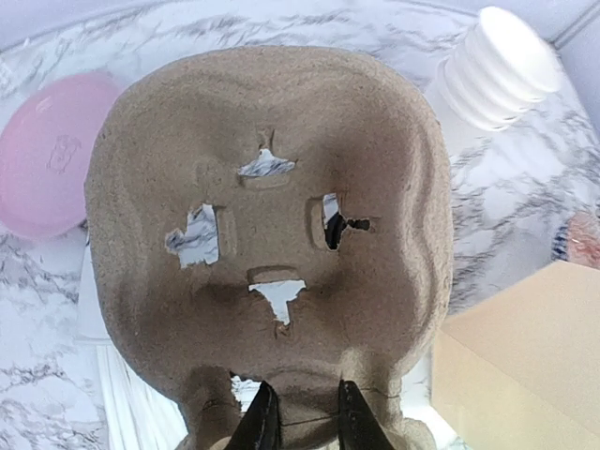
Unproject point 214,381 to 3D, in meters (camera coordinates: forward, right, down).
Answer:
(0.088, -0.029, 0.047)

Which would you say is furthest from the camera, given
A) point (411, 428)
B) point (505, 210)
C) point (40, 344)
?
point (505, 210)

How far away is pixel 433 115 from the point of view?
81 mm

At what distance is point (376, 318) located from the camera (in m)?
0.098

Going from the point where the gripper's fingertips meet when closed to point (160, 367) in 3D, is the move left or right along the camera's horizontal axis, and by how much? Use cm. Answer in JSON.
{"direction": "left", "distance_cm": 4.3}

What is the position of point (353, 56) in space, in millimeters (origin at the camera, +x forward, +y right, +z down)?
(75, 13, -47)

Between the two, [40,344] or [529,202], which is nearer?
[40,344]

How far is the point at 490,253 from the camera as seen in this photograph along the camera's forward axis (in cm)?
33.6

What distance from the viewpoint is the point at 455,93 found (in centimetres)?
22.9

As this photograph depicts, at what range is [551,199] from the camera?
14.79 inches

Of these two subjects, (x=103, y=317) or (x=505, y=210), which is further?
(x=505, y=210)

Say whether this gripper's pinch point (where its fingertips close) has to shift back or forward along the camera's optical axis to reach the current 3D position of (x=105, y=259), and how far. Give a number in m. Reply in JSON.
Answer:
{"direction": "back", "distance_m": 0.020}

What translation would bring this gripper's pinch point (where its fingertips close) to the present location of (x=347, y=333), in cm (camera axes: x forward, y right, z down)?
(0.7, 1.3, -2.0)

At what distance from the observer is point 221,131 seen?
9.2 centimetres

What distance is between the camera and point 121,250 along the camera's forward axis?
75 mm

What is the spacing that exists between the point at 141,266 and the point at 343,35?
41.5cm

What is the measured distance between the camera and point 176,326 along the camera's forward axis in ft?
0.301

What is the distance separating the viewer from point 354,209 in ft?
0.351

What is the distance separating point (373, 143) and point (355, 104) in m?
0.014

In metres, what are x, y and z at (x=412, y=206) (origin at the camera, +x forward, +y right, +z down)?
(0.086, 0.030, -0.007)

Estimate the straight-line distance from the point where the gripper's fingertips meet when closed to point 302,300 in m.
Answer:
0.036

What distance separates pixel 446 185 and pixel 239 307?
3.16 inches

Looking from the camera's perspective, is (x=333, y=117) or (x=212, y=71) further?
(x=333, y=117)

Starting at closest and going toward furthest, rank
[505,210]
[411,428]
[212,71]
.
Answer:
[212,71], [411,428], [505,210]

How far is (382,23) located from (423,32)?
0.069 meters

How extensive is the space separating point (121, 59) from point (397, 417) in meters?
0.449

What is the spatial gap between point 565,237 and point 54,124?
2.157 ft
